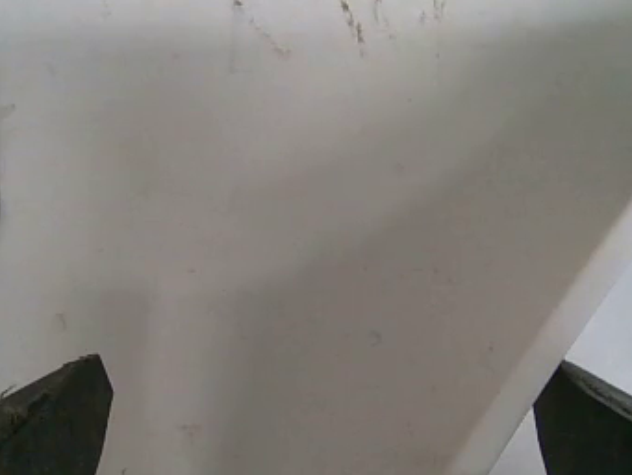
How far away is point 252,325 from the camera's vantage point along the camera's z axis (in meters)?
0.183

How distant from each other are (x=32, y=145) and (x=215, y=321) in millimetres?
72

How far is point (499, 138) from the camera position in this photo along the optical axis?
7.77 inches

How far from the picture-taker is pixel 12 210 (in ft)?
0.636

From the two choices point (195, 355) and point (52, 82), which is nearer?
point (195, 355)

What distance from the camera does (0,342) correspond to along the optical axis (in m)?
0.183

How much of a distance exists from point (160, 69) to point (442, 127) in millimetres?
79

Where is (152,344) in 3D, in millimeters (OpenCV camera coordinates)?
(-42, 27, 182)

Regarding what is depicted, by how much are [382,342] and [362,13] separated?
0.093 meters

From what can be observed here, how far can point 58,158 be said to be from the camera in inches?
7.79

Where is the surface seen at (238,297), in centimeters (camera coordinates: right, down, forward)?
(-2.0, 1.6, 18.6)

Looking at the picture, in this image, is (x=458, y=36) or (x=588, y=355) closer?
(x=588, y=355)

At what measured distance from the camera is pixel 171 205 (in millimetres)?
193

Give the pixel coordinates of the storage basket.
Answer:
[590,308]

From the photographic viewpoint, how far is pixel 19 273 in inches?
7.42

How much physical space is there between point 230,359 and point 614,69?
5.06 inches

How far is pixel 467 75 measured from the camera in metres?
0.203
